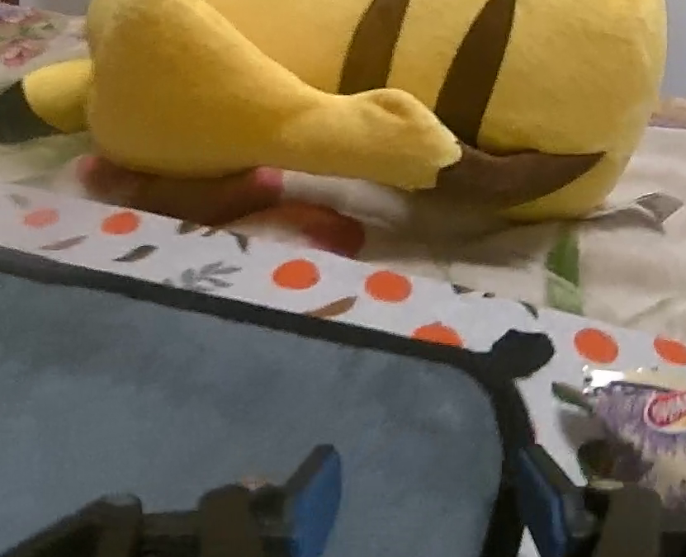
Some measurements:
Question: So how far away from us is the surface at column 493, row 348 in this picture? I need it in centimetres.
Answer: About 24.5 centimetres.

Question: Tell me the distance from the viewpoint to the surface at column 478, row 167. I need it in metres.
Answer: About 0.320 metres.

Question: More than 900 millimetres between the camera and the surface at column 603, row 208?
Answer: No.

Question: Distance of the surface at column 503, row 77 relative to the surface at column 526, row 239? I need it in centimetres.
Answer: About 10.9 centimetres.

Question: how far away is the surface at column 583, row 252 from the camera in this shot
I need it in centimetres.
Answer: About 35.7 centimetres.

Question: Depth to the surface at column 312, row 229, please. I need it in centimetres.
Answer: About 35.0 centimetres.

